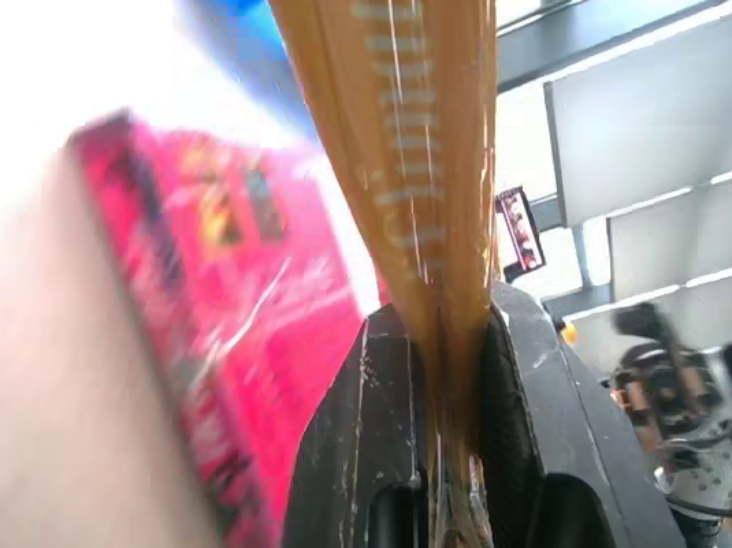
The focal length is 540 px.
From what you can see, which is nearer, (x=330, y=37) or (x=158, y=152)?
(x=330, y=37)

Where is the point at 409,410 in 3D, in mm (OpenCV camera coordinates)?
(5, 16, 63)

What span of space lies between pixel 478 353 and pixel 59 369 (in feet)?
0.454

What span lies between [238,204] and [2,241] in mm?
105

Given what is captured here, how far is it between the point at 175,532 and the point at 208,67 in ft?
0.829

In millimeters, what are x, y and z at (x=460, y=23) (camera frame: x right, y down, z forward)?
(12, -31, 66)

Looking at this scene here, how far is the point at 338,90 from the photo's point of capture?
6.7 cm

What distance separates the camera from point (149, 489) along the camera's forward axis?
0.579ft

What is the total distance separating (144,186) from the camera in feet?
0.654

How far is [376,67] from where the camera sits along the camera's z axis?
67 mm

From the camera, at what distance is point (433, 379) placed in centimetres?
7.6

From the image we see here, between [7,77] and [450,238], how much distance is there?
0.177 m

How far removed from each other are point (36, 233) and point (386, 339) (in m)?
0.145

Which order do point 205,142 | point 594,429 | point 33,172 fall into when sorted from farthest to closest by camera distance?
point 205,142 → point 33,172 → point 594,429

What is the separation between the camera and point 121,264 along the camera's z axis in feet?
0.653

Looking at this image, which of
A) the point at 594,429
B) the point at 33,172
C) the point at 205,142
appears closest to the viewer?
the point at 594,429

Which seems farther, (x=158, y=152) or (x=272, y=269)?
(x=272, y=269)

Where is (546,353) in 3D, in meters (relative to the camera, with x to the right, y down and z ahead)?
(0.023, 0.010, 0.068)

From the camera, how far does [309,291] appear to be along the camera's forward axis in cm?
28.8

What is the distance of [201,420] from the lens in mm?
198

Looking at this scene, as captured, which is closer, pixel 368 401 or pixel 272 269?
pixel 368 401

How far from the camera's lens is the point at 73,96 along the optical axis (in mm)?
204

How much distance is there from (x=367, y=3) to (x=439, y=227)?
0.029 meters
